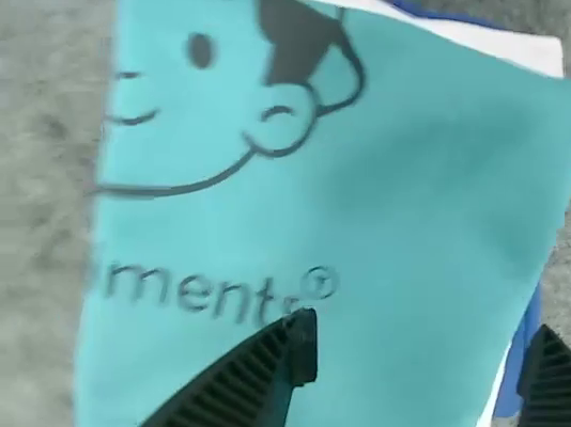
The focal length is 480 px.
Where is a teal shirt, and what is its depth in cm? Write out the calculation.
Location: (322, 203)
Edge pixels: (93, 216), (542, 267)
Size in pixels = √((542 − 93)² + (267 − 216)²) = 452 px
Physical size ≈ 14.5 cm
Distance = focal length × physical size / size in pixels = 480 × 14.5 / 452 = 15.4 cm
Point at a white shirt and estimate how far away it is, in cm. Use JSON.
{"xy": [523, 48], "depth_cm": 16.5}
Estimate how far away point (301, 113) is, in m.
0.160
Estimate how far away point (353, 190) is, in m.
0.162
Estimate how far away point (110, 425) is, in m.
0.171
